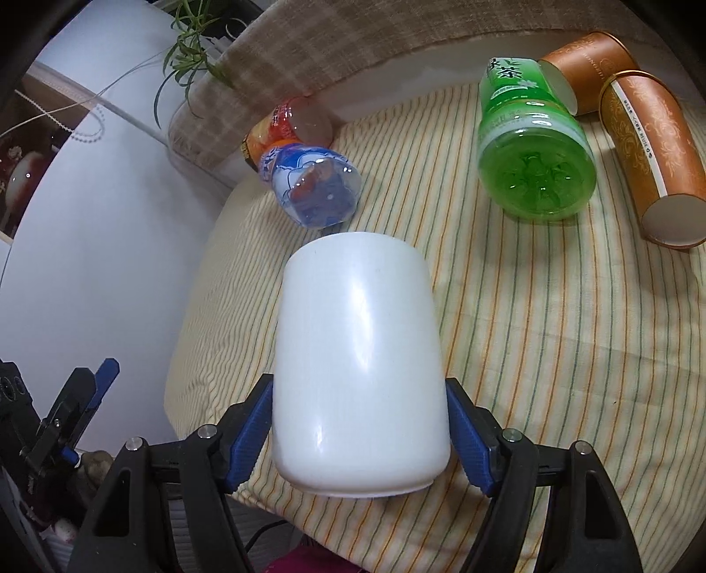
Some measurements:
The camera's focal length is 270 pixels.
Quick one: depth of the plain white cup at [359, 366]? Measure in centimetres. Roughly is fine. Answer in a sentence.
The distance from the camera to the plain white cup at [359, 366] is 8cm.
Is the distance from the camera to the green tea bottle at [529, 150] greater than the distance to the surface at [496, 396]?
No.
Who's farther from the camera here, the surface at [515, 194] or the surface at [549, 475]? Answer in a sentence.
Of the surface at [515, 194] and the surface at [549, 475], the more distant from the viewpoint is the surface at [515, 194].
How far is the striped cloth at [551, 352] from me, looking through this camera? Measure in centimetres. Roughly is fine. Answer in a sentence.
Looking through the camera, the striped cloth at [551, 352] is about 10cm away.
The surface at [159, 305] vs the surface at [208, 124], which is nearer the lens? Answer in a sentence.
Of the surface at [159, 305] and the surface at [208, 124], nearest the camera position is the surface at [208, 124].
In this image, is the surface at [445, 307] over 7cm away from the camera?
Yes.
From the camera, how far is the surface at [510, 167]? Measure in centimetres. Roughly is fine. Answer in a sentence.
As far as I can tell, the surface at [510, 167] is 10cm from the camera.
